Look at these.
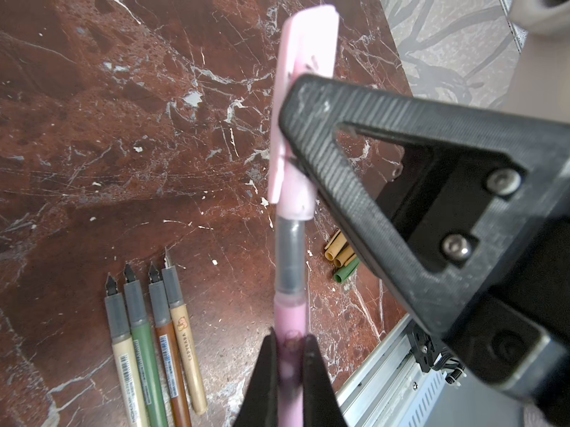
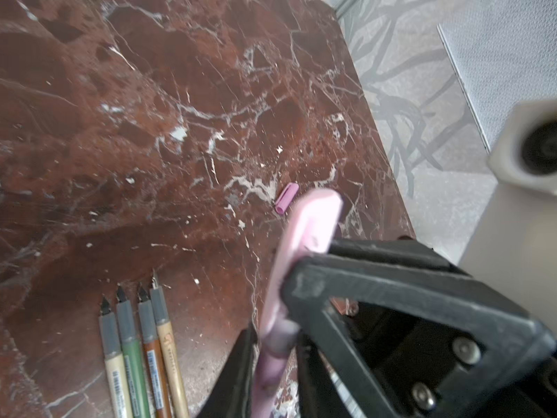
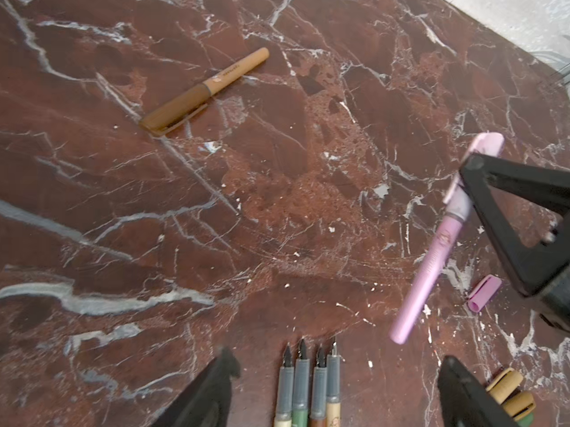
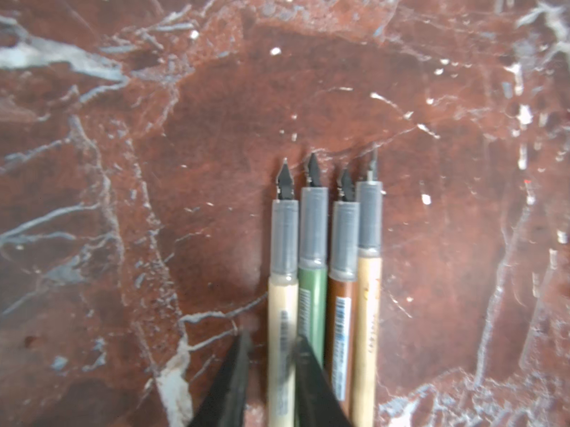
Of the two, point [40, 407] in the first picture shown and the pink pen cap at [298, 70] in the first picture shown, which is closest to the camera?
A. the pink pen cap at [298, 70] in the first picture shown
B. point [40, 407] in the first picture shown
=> A
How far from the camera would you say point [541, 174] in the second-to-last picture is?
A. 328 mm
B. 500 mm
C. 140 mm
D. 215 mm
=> C
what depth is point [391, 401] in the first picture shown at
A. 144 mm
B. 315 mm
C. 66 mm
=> B
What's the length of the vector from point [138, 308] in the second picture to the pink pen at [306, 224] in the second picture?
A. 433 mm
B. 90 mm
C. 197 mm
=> C
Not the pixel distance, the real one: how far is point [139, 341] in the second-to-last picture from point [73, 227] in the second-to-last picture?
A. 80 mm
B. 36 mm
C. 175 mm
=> A
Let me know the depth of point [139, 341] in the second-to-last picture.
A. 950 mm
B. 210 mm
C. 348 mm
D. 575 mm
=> B
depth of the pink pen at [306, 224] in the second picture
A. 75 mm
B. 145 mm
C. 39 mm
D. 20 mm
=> A
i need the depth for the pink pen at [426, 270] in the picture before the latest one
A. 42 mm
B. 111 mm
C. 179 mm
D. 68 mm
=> C
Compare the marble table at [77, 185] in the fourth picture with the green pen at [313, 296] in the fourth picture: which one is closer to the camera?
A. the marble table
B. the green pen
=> A
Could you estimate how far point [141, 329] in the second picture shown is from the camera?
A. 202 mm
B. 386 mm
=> A
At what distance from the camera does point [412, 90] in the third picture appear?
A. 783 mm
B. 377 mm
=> B
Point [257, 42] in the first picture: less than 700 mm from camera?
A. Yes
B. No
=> A
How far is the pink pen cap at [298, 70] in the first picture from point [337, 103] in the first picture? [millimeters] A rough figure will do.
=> 14 mm
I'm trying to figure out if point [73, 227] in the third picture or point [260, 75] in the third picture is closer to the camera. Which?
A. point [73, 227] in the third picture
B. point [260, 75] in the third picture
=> A
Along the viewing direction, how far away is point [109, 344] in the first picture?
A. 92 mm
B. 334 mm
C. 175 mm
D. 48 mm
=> C
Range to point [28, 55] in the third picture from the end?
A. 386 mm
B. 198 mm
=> B
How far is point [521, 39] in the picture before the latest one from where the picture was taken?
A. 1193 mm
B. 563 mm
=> B
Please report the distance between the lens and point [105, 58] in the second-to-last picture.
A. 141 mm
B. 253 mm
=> B
